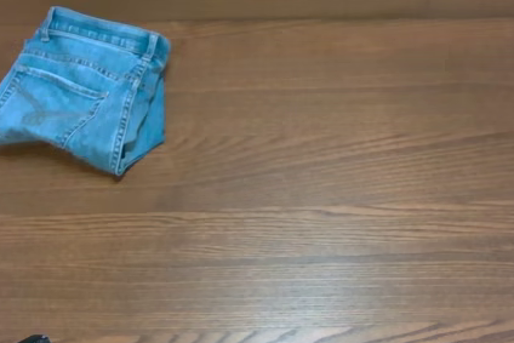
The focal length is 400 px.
### Suppose this picture is shown in a mirrored, selfie-style preview. Does the waistband at (142, 41) appear on the left or right side of the stitched back pocket at (45, 104)?
Left

### Once the picture is given a quarter turn to the left, is the stitched back pocket at (45, 104) positioned lower or higher than the waistband at (142, 41)?
Lower

### Which way must the camera pan, right or left, for the blue cloth at (75, 101) to arrive at the middle of the frame?
Left

